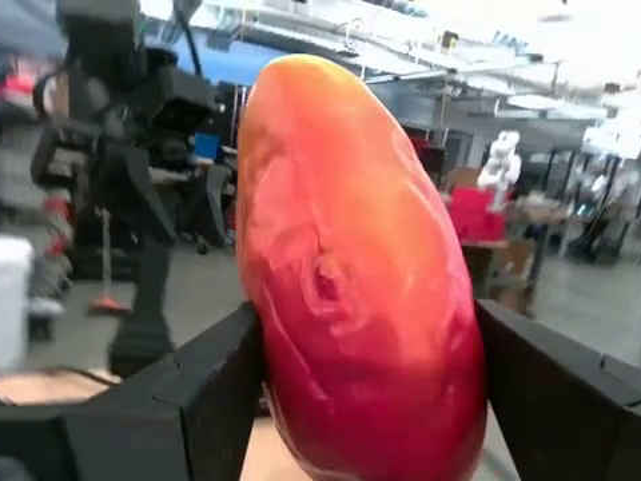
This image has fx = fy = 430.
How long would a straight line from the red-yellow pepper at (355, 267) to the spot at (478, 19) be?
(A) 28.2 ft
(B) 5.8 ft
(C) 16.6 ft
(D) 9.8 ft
(C) 16.6 ft
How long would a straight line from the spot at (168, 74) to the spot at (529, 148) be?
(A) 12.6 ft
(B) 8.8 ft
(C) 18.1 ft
(C) 18.1 ft
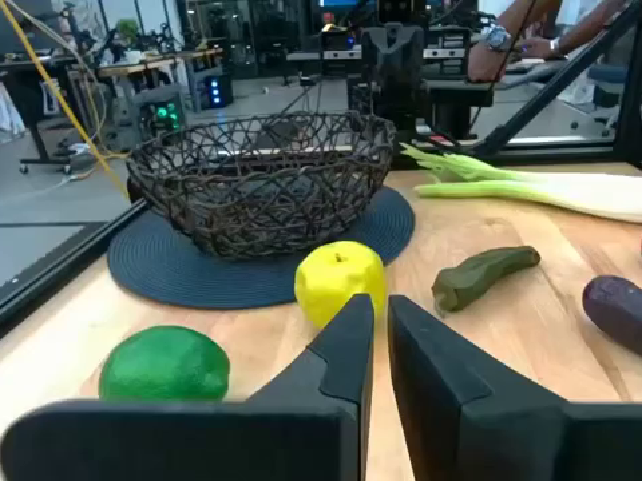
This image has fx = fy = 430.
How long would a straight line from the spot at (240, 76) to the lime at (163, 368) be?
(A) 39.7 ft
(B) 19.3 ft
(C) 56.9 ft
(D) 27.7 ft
(B) 19.3 ft
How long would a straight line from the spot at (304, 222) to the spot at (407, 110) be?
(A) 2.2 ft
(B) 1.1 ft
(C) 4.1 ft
(B) 1.1 ft
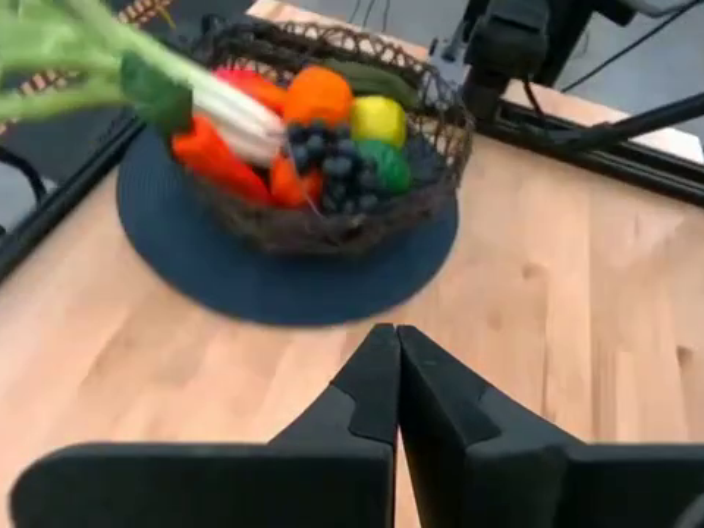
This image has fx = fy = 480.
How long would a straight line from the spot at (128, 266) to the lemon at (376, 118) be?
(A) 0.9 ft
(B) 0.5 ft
(A) 0.9 ft
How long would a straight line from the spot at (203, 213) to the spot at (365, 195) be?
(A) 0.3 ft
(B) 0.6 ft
(B) 0.6 ft
